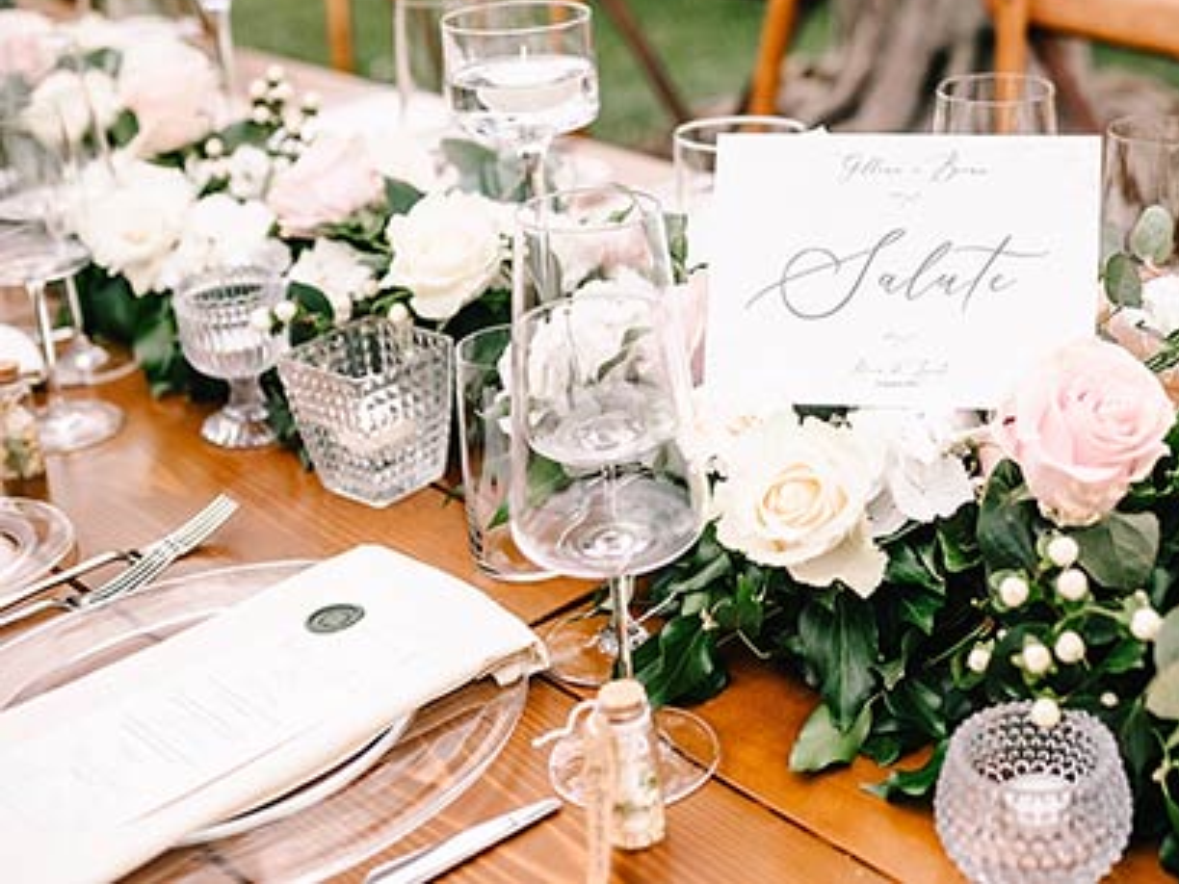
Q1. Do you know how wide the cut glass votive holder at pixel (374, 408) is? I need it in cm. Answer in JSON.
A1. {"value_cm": 8}

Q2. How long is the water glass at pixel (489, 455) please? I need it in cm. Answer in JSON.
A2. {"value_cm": 11}

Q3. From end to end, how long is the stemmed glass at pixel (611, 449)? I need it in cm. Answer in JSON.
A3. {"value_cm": 24}

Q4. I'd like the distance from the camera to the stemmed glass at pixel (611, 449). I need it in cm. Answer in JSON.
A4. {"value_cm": 100}

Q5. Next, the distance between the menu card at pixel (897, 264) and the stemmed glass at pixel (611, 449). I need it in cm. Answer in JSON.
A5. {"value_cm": 18}

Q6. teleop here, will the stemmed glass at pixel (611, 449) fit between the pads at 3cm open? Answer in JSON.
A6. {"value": false}

